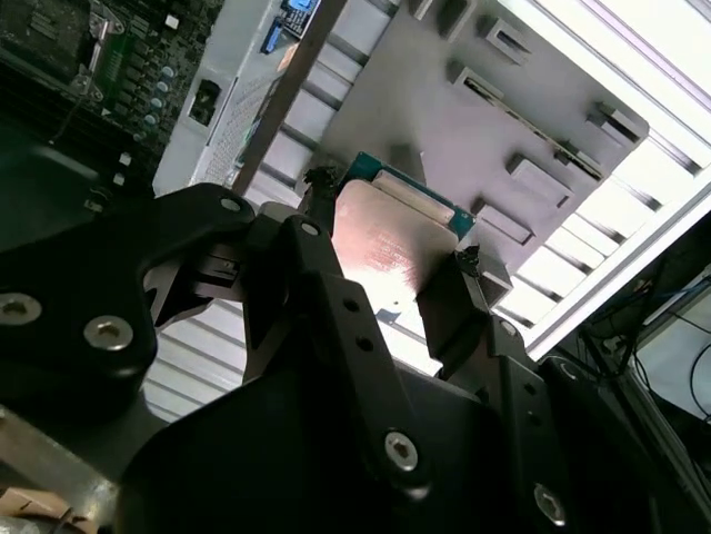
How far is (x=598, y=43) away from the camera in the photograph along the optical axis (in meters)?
0.322

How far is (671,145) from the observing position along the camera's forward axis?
35.9 cm

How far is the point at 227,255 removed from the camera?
10.3 cm

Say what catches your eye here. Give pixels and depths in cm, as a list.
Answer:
- chip [389, 250]: 15.0 cm

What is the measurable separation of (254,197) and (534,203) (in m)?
0.248

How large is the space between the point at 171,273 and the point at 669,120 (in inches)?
15.96

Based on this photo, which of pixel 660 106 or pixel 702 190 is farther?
pixel 702 190

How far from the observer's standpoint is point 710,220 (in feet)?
3.825

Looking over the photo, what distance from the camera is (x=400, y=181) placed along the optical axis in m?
0.136

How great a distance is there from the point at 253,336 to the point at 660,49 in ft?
1.234

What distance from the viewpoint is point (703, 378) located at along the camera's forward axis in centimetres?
138.3

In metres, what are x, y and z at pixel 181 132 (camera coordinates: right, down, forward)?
(-0.079, -0.061, 0.202)

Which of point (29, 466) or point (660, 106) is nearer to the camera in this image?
point (29, 466)

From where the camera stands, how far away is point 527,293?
44.0 centimetres

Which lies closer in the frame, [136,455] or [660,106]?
[136,455]

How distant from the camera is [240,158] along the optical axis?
35.4cm

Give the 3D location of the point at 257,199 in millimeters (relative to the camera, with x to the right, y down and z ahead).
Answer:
(-88, -60, 404)

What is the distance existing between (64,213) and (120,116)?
8.9 centimetres
